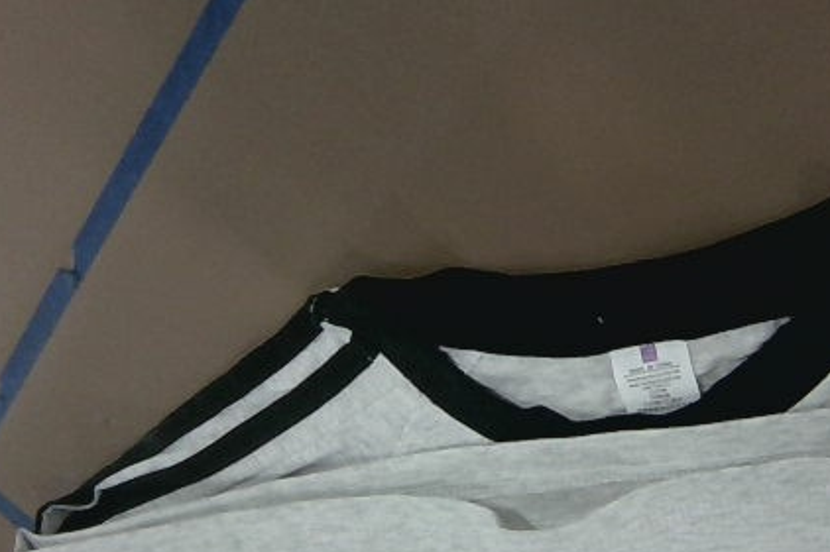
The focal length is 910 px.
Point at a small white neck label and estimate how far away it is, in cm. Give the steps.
Location: (652, 378)
Opposite edges: (618, 388), (692, 368)
Size in the image = sqrt((692 - 618)**2 + (388 - 368)**2) = 77 px
Actual size ~ 2.5 cm
Depth = focal length * actual size / size in the image = 910 * 2.5 / 77 = 29.5 cm
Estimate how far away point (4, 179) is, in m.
0.33
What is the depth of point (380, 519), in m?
0.34
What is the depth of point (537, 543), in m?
0.33
